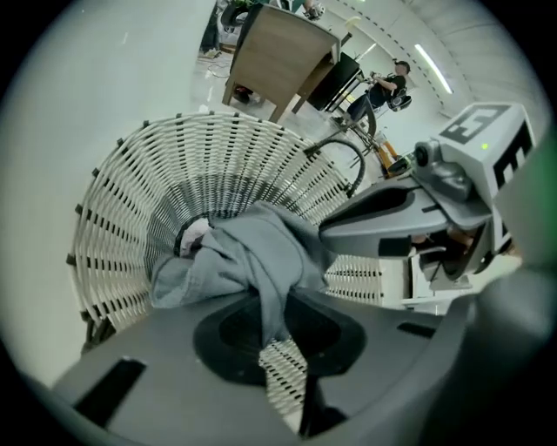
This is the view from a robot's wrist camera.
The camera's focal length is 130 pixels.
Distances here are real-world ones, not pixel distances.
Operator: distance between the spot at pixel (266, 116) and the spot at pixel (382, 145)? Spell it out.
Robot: Four hundred eleven centimetres.
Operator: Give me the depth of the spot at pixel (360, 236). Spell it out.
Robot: Nine centimetres.
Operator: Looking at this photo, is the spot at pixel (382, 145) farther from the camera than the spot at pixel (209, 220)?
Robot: Yep.
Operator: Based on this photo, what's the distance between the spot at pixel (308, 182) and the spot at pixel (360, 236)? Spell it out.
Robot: Twenty centimetres.
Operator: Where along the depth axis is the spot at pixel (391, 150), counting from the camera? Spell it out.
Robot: Two hundred ninety centimetres.
